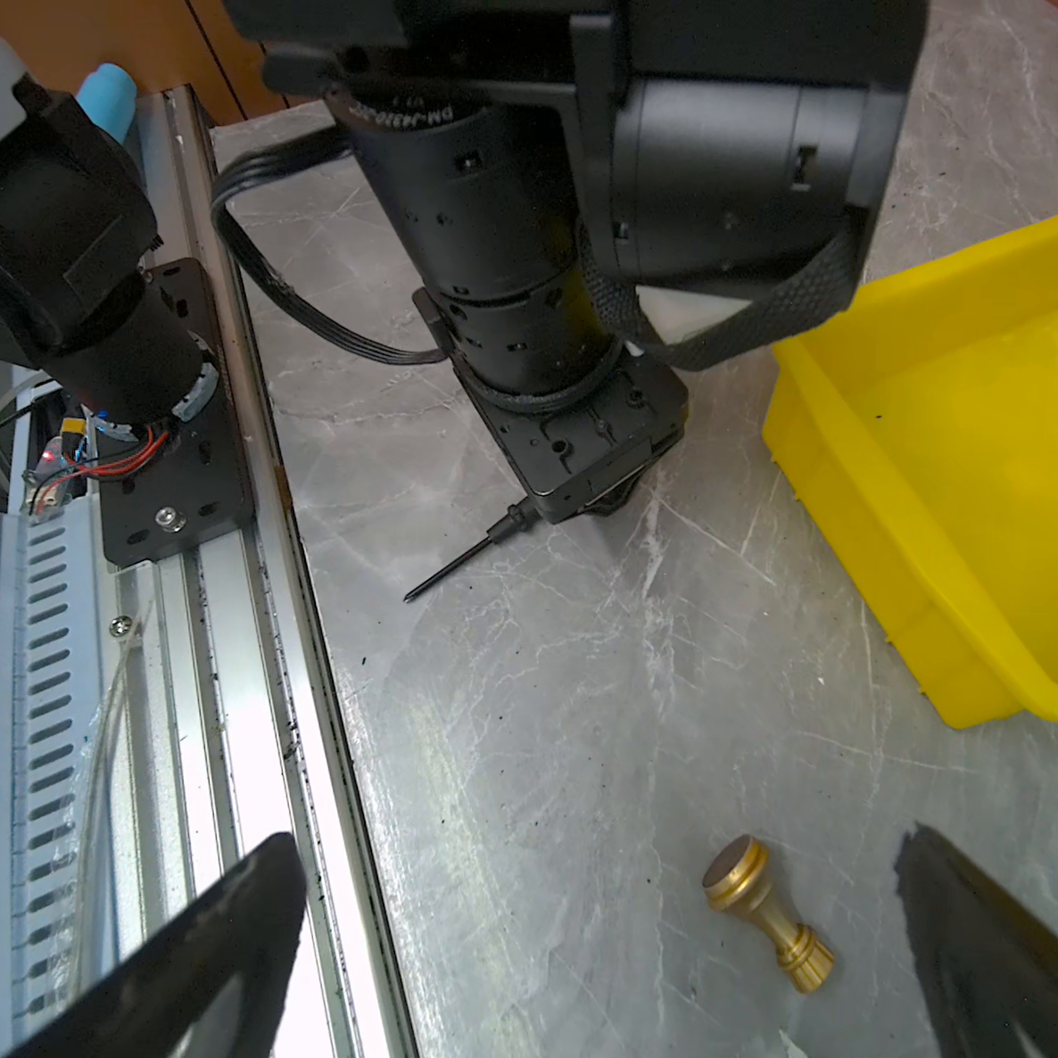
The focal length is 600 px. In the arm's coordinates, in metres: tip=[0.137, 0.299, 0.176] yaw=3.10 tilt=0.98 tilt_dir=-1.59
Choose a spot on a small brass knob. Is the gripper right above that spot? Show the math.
Small brass knob: at (768, 913)
Where the gripper would land: (608, 868)
Error right in the image ≈ 0.058 m
Error up in the image ≈ -0.014 m
Image right, in the arm's axes = (cos(yaw), sin(yaw)) = (cos(3.10), sin(3.10)) = (-0.999, 0.042)
Image up, in the arm's axes = (-sin(yaw), cos(yaw)) = (-0.042, -0.999)
Move = error right · image right + error up · image up = 0.058 · (-0.999, 0.042) + (-0.014) · (-0.042, -0.999) = (-0.057, 0.016) m
Goal = tip + move = (0.137, 0.299) + (-0.057, 0.016) = (0.080, 0.315) m
Distance to move = √((-0.057)² + 0.016²) = 0.059 m
Lined up (within 0.02 m)? 0.059 ≥ 0.02, so no
